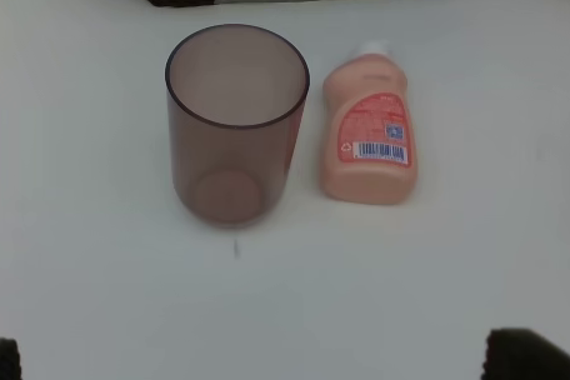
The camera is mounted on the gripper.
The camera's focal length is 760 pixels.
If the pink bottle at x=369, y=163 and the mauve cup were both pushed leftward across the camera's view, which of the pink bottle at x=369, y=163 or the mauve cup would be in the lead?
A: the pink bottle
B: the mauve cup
B: the mauve cup
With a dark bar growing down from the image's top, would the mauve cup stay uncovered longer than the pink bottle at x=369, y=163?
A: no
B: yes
A: no
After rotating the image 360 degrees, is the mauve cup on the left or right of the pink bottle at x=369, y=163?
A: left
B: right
A: left
